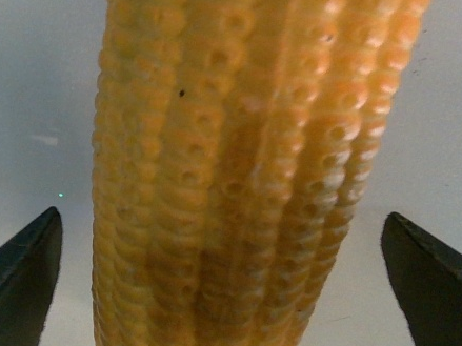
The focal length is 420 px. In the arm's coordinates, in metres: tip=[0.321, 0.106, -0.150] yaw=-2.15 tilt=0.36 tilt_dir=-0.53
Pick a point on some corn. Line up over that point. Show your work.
Corn: pixel (219, 138)
Where the gripper would land: (220, 225)
Error right in the picture ≈ -0.003 m
Error up in the picture ≈ 0.029 m
Picture right, in the arm's axes = (cos(yaw), sin(yaw)) = (cos(-2.15), sin(-2.15)) = (-0.547, -0.837)
Picture up, in the arm's axes = (-sin(yaw), cos(yaw)) = (0.837, -0.547)
Move = error right · picture right + error up · picture up = -0.003 · (-0.547, -0.837) + 0.029 · (0.837, -0.547) = (0.026, -0.013) m
Target = tip + move = (0.321, 0.106) + (0.026, -0.013) = (0.347, 0.093) m
Length of the move = √(0.026² + (-0.013)²) = 0.029 m
Already lined up (within 0.02 m)? 0.029 ≥ 0.02, so no
